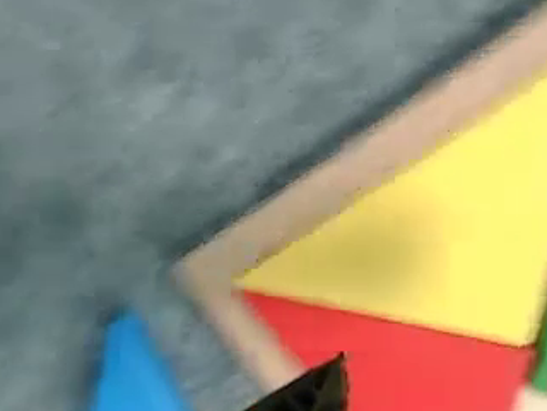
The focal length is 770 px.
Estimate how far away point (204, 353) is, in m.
0.195
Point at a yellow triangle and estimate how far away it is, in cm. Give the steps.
Position in the image: (448, 247)
Endpoints: (415, 164), (532, 341)
Span in pixels = sqrt((532 - 415)^2 + (341 - 164)^2) = 212 px
True span: about 4.9 cm
Distance = focal length * true span / span in pixels = 770 * 4.9 / 212 = 17.8 cm
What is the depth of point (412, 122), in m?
0.161
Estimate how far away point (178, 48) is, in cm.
17.0
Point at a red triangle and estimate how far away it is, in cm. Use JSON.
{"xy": [429, 393], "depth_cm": 18.2}
